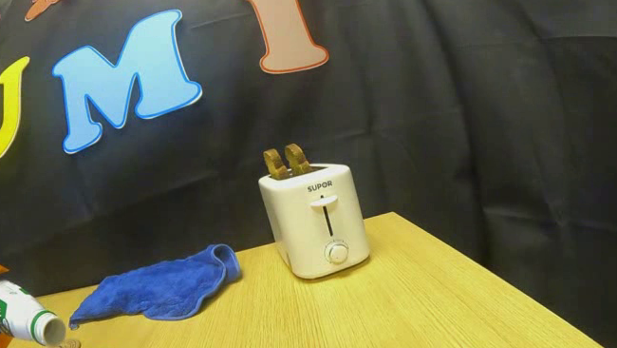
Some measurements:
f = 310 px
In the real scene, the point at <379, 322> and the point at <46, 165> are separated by 0.812 m, point to point.
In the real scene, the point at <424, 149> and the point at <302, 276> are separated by 0.402 m, point to point.
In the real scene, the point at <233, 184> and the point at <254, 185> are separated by 0.046 m, point to point.
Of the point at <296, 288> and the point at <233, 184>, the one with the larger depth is the point at <233, 184>.
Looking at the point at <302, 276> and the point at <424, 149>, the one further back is the point at <424, 149>.
